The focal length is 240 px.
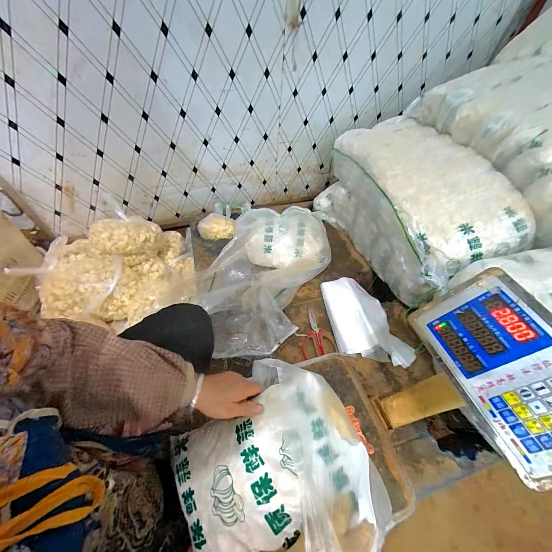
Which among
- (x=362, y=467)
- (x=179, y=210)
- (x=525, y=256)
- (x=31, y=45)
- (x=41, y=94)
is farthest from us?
(x=179, y=210)

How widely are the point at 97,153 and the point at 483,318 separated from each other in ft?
3.665

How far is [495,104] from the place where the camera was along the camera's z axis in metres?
0.607

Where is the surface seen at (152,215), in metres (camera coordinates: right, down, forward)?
(-0.531, -0.258, 1.037)

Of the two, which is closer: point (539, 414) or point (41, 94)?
point (539, 414)

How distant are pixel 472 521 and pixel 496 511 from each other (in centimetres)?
7.1

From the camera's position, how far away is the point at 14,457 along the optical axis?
0.189m

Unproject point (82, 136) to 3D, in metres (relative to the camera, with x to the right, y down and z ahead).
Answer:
(-0.609, -0.439, 0.761)

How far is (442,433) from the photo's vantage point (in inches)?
27.49

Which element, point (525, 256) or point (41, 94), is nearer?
point (525, 256)

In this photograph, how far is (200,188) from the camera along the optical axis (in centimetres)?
102.1

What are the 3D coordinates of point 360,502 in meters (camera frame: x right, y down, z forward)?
(0.112, 0.300, 0.320)

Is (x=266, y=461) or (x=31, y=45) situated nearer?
(x=266, y=461)

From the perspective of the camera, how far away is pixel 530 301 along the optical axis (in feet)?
1.049

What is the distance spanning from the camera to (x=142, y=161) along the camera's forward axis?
0.881 meters

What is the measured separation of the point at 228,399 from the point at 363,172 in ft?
2.422

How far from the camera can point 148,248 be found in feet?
2.775

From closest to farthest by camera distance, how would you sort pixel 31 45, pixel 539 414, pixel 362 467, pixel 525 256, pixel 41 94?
pixel 539 414 → pixel 362 467 → pixel 525 256 → pixel 31 45 → pixel 41 94

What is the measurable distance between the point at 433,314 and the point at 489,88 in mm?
674

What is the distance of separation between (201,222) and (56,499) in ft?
2.738

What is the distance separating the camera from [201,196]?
1.043 meters

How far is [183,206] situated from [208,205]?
0.361ft

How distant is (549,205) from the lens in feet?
1.741
